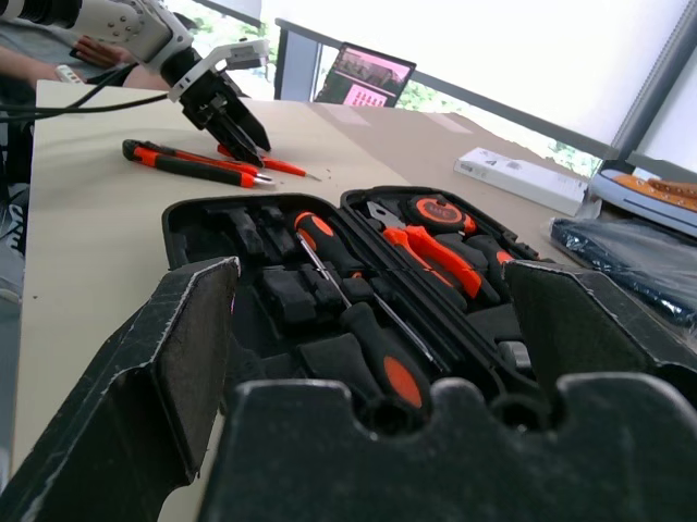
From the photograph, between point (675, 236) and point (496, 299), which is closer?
point (496, 299)

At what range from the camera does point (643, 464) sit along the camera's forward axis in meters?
0.043

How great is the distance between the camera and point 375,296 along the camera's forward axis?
11.28 inches

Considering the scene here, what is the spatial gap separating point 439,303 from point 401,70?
87.4 centimetres

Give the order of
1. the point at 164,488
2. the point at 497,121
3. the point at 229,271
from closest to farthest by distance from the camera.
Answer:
the point at 164,488, the point at 229,271, the point at 497,121

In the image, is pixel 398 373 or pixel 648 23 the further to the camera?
pixel 648 23

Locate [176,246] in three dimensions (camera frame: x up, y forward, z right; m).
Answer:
(0.007, 0.277, -0.109)

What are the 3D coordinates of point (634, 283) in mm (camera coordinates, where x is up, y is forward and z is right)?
(-24, 387, 261)

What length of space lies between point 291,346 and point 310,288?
4.6 cm

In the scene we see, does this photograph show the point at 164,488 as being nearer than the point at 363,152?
Yes

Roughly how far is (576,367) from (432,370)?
0.178 meters

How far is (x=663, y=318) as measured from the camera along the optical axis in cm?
36.9

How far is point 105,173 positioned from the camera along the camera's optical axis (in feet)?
1.276

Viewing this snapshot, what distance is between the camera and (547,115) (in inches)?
35.53

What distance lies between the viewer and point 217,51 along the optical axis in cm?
42.7

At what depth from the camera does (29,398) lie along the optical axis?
195 mm

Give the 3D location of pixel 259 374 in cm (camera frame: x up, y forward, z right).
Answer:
(-5.7, 20.9, -4.2)

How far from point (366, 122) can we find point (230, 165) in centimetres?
37.2

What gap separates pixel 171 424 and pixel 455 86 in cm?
111.3

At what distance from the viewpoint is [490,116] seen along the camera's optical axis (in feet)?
3.346

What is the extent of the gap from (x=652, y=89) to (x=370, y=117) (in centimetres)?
51.5

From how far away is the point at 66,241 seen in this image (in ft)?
0.969

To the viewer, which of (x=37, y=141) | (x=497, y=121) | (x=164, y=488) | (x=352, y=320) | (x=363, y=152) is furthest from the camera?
(x=497, y=121)
